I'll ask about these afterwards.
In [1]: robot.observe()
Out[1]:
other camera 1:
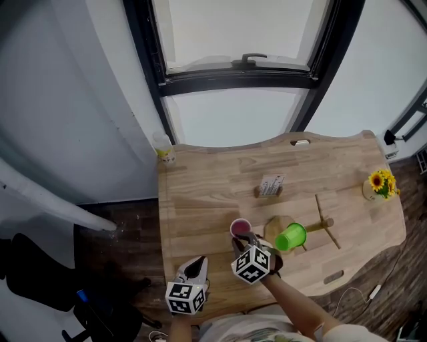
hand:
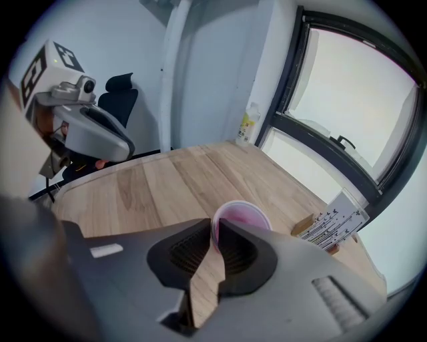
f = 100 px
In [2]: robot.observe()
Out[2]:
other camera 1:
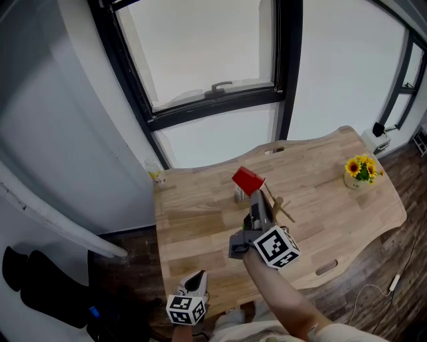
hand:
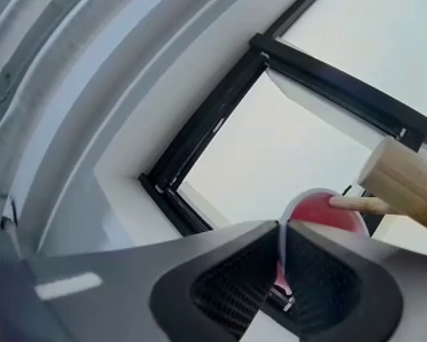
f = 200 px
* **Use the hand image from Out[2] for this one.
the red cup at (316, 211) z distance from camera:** 0.125 m
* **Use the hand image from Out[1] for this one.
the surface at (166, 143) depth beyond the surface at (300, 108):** 0.466 m
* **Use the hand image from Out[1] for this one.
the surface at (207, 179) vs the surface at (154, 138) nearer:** the surface at (207, 179)
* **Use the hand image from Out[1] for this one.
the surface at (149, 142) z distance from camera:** 1.224 m
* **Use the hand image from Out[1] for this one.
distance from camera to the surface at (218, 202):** 0.209 m
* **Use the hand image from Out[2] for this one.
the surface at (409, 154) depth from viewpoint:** 0.047 m
